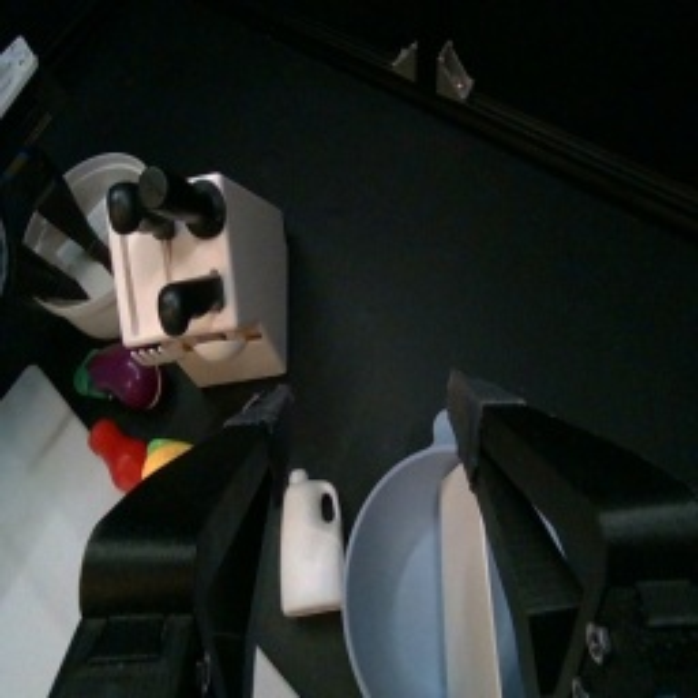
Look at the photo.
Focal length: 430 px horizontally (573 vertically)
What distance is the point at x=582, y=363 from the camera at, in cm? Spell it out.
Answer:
thirty-two centimetres
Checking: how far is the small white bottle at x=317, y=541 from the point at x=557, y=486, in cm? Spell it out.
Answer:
twenty-two centimetres
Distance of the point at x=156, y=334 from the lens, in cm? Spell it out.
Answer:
twenty-five centimetres
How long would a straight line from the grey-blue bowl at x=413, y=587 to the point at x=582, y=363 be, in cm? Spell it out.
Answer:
seventeen centimetres
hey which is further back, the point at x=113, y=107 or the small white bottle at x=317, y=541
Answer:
the point at x=113, y=107
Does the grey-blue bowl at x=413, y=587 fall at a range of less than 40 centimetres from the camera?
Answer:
yes
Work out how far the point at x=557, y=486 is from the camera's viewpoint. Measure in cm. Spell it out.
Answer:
eight centimetres
